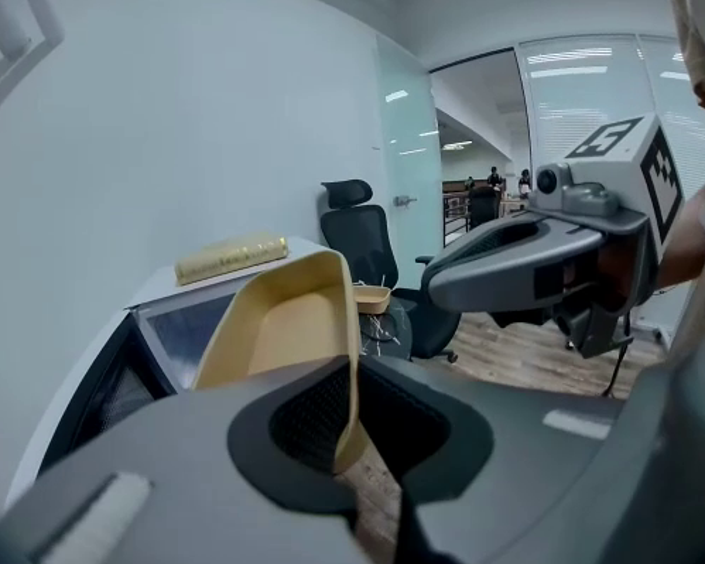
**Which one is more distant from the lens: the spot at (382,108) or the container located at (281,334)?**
the spot at (382,108)

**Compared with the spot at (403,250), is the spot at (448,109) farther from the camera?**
yes

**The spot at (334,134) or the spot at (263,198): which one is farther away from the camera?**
the spot at (334,134)

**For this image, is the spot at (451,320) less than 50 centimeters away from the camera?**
no

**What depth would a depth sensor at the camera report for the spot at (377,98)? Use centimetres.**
about 125 centimeters

